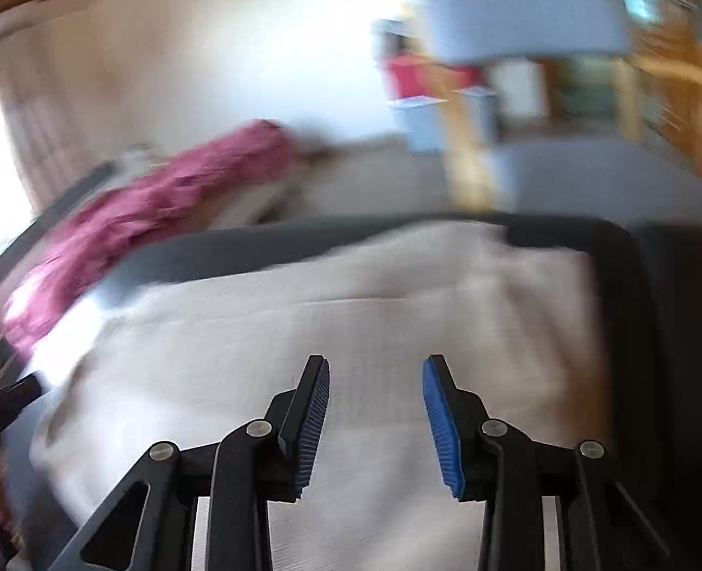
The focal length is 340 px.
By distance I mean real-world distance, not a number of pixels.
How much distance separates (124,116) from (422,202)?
330.0cm

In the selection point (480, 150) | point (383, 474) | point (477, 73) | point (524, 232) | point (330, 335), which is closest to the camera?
point (383, 474)

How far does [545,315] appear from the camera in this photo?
145mm

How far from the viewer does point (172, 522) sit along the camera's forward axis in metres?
0.049

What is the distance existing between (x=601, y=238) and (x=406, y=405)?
0.665 ft

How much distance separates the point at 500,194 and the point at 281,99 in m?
2.434

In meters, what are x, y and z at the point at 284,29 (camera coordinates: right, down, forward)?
(-0.533, -1.890, 1.908)

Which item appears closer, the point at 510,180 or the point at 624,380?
the point at 624,380

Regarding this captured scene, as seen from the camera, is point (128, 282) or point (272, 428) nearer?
point (272, 428)

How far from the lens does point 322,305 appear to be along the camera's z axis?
20.4 cm

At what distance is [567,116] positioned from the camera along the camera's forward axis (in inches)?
72.50

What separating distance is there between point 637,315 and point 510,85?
232.2 cm

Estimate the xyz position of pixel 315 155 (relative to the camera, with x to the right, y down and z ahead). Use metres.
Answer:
(-0.305, -1.080, 2.624)

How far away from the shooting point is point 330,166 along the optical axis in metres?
2.271

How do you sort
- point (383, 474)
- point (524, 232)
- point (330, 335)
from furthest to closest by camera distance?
point (524, 232) → point (330, 335) → point (383, 474)

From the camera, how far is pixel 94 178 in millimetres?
2314

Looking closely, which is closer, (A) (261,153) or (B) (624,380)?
(B) (624,380)

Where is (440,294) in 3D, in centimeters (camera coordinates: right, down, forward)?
(4.9, 0.5, 17.9)

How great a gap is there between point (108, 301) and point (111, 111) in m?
3.404

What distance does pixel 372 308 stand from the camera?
187 millimetres

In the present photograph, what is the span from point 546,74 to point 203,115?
285.0cm

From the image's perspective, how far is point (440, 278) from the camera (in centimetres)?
18.9

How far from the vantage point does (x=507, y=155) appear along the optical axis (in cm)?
54.8
